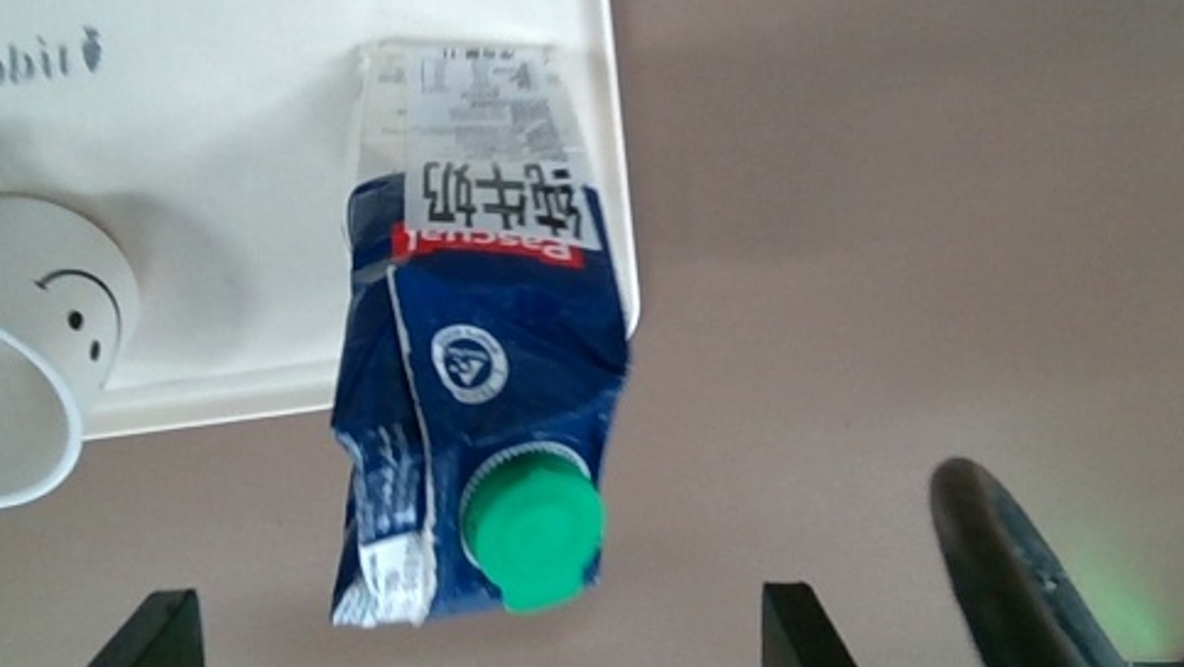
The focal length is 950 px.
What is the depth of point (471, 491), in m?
0.167
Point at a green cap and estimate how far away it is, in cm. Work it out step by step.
Location: (535, 513)
Edge pixels: (480, 569), (597, 489)
Apparent size = sqrt((597 - 480)^2 + (569 - 489)^2) = 142 px
Physical size ≈ 2.5 cm
Depth = focal length * physical size / apparent size = 950 * 2.5 / 142 = 16.7 cm
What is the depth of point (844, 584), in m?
0.535
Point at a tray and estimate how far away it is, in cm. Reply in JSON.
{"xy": [150, 72], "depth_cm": 36.1}
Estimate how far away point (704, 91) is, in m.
0.378
